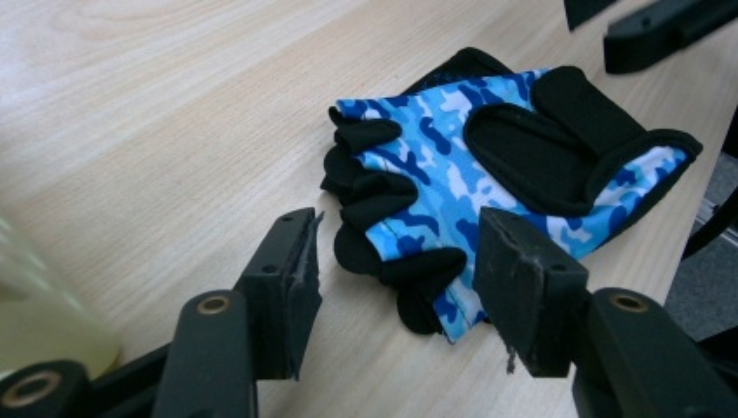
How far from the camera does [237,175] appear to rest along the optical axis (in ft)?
0.454

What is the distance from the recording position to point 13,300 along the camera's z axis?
61 mm

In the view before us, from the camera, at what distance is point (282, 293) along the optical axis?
7.1 cm

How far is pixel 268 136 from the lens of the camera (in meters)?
0.149

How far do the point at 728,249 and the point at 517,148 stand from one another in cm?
137.7

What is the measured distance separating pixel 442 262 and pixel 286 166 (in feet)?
0.230

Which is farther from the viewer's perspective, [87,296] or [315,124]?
[315,124]

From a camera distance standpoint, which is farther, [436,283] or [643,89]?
[643,89]

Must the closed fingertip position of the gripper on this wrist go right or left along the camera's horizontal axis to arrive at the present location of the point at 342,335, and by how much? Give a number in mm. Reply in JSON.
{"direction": "left", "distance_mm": 18}

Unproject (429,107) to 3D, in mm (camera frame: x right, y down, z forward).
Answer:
(23, -39, 144)

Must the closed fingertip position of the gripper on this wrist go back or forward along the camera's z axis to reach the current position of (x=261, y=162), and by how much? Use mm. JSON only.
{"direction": "forward", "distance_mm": 29}

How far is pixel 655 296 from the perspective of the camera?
0.145 m

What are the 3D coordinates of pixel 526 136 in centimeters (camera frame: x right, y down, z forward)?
(6.2, -2.9, 14.8)

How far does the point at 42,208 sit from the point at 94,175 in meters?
0.018

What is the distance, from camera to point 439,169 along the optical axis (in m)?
0.130

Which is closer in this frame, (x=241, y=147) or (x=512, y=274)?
(x=512, y=274)

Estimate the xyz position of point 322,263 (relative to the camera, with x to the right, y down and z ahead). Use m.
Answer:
(-0.016, 0.018, 0.128)

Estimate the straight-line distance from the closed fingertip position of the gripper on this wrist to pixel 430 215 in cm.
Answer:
1.4

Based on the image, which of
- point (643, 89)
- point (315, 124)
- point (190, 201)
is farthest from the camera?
point (643, 89)

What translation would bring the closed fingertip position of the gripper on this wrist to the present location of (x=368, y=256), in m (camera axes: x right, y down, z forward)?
(-0.010, 0.007, 0.004)

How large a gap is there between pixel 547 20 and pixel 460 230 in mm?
180

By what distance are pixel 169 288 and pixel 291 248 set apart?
5.9 centimetres

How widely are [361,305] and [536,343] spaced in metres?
0.062

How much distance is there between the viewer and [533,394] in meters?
0.120

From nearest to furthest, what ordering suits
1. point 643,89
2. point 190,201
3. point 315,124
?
1. point 190,201
2. point 315,124
3. point 643,89

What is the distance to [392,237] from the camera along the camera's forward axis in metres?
0.115

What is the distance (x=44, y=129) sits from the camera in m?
0.133
